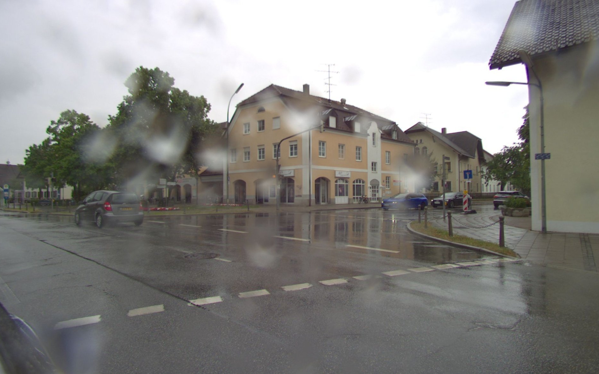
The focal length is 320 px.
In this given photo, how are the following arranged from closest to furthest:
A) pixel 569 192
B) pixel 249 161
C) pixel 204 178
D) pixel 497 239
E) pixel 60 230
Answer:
pixel 497 239
pixel 569 192
pixel 60 230
pixel 249 161
pixel 204 178

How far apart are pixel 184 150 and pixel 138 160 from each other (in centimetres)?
420

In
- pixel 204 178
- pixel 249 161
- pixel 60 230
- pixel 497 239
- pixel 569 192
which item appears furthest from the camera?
pixel 204 178

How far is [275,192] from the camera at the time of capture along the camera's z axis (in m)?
33.8

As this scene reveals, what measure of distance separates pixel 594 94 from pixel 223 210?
24.2 meters

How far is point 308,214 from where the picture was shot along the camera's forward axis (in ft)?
103

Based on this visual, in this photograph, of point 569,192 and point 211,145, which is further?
point 211,145

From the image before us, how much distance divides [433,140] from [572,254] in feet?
165

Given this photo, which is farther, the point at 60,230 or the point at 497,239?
the point at 60,230

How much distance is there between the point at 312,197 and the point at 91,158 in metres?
29.7

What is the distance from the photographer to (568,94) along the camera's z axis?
36.3ft

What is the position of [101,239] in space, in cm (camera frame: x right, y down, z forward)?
(-637, 164, 1011)

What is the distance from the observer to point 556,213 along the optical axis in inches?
444

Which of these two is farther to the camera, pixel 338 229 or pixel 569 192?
pixel 338 229

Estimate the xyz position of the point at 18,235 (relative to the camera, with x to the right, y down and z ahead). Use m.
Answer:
(-9.91, 1.66, 11.04)

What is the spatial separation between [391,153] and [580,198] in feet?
101

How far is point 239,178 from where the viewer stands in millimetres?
37122

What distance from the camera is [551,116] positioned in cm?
1139

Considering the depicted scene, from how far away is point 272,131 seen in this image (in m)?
34.3

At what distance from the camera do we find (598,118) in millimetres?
10589

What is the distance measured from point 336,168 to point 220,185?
18.0m

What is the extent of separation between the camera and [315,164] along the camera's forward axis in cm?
3224

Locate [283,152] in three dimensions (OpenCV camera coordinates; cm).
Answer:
(-171, -353, 3329)
